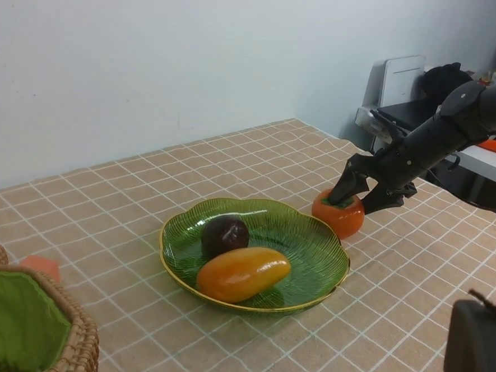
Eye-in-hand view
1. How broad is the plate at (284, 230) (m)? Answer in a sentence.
The estimated width of the plate at (284, 230) is 0.247 metres.
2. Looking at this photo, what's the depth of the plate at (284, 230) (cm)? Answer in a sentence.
From the lens, the plate at (284, 230) is about 74.8 centimetres away.
